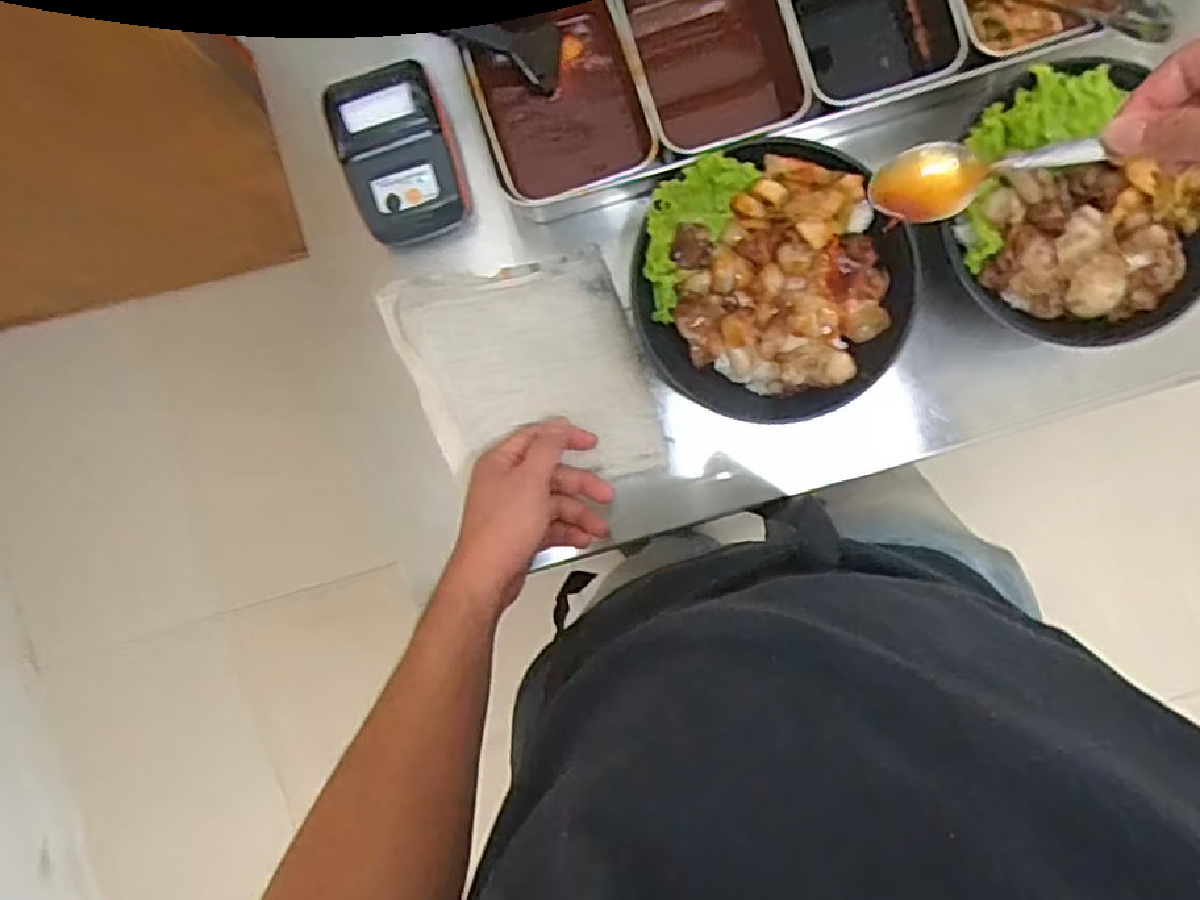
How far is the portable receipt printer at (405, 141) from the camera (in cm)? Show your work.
Endpoints: (370, 70), (434, 239)
True size ~ 12.6 cm
Size in pixels = sqrt((434 - 370)**2 + (239 - 70)**2) = 181 px
Focal length ~ 790 px
Depth = focal length * true size / size in pixels = 790 * 12.6 / 181 = 55.0 cm
